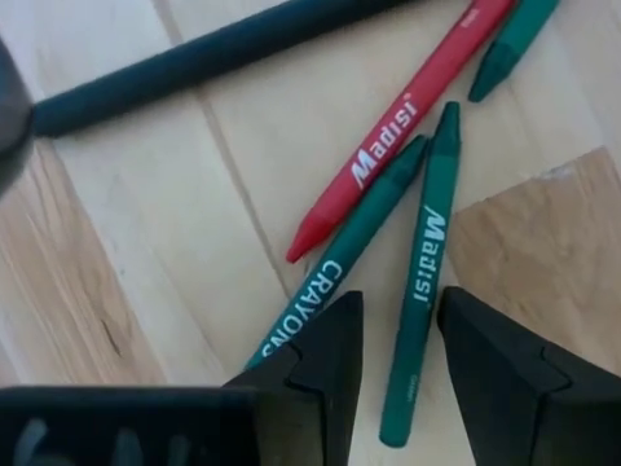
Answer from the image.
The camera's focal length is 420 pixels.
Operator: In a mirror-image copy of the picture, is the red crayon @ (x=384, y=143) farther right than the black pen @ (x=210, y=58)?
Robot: No.
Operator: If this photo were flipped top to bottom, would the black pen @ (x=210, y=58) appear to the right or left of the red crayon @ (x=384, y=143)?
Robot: Left.
